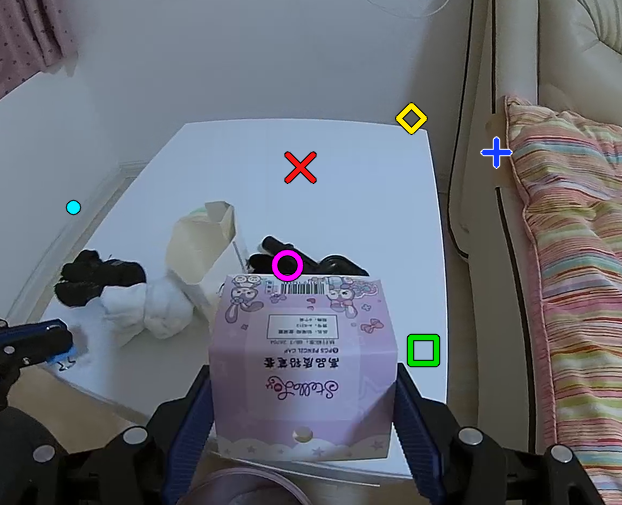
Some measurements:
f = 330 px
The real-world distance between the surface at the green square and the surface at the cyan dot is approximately 1.303 m.
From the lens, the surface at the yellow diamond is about 0.910 m away.
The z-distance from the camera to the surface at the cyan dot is 1.028 m.
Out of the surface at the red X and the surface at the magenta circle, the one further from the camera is the surface at the red X.
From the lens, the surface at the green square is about 0.204 m away.
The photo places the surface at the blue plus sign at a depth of 0.546 m.
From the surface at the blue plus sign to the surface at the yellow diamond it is 0.422 m.
